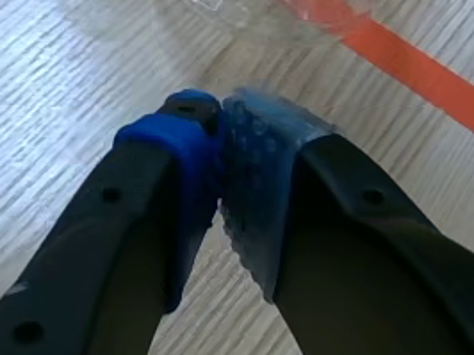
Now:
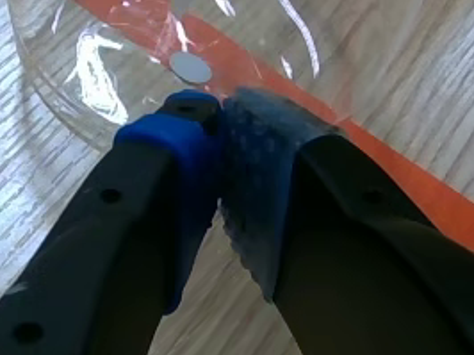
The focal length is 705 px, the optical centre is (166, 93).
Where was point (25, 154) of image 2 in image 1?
[167, 30]
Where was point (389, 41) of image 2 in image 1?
out of view
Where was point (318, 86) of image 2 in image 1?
out of view
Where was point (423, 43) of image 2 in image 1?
out of view
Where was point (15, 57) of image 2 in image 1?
out of view
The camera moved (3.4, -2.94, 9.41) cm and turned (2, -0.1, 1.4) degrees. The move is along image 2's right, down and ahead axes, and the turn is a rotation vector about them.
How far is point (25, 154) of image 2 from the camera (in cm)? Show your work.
Match in image 1: (167, 30)
Lens distortion: small
With the camera's turn undone = (167, 30) rotated by (-2, 0.1, -1.4) degrees = (167, 55)
Disparity in x = 167 − 25 = 142 px
Pixels from centre = 167 − 166 = 1 px
Depth = (focal length × move right − pixels from centre × move ahead) ÷ disparity = (705 × 3.4 − 1 × 9.41) ÷ 142 = (2397 − 9.41) ÷ 142 = 2387.59 ÷ 142 = 16.8 cm
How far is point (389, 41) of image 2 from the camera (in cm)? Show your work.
Match in image 1: out of view, so can't triangulate
Depth by eye ≈ 20.4 cm
